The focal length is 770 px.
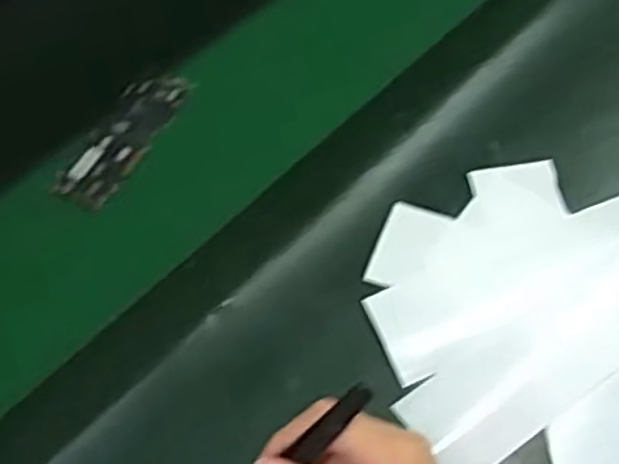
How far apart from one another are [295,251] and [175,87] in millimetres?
174

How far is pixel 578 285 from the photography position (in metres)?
0.496

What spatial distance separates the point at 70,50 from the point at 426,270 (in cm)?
35.4

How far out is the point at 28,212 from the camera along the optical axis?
20.94 inches

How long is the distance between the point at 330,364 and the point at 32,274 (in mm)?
195

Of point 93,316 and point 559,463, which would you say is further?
point 93,316

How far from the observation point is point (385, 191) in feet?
1.728

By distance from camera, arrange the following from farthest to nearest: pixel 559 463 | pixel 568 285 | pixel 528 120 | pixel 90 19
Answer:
pixel 90 19
pixel 528 120
pixel 568 285
pixel 559 463

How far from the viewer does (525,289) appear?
498 mm

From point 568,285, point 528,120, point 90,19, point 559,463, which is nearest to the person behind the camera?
point 559,463

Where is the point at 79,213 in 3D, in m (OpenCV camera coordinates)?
(-0.151, -0.013, 0.539)

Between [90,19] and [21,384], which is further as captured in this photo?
[90,19]

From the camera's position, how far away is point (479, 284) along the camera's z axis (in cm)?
50.2

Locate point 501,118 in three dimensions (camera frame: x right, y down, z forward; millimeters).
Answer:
(139, -82, 547)

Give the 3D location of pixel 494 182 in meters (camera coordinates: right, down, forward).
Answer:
(0.130, -0.035, 0.534)

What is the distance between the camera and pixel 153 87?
1.925ft

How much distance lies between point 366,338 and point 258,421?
80 millimetres

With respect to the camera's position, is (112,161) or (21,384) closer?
(21,384)

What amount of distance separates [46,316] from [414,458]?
258mm

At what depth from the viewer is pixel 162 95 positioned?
584 millimetres

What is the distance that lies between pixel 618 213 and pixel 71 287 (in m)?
0.363

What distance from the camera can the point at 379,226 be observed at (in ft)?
1.689

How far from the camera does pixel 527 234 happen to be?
513mm
